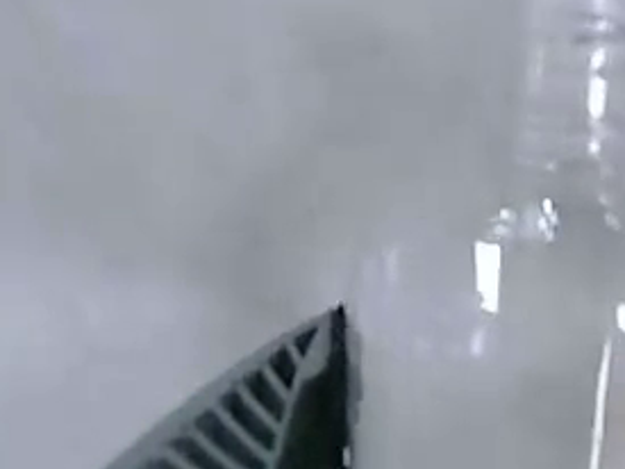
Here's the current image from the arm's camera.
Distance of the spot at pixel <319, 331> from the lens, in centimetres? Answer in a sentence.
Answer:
The distance from the camera to the spot at pixel <319, 331> is 12.4 cm.
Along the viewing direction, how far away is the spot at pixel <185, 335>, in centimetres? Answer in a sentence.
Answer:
The camera is separated from the spot at pixel <185, 335> by 13.4 cm.
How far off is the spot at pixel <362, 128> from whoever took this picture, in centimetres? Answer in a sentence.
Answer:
Measured from the camera, the spot at pixel <362, 128> is 12.0 cm away.
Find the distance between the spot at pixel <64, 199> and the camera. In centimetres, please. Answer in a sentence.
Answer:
The spot at pixel <64, 199> appears at a camera distance of 12.9 cm.
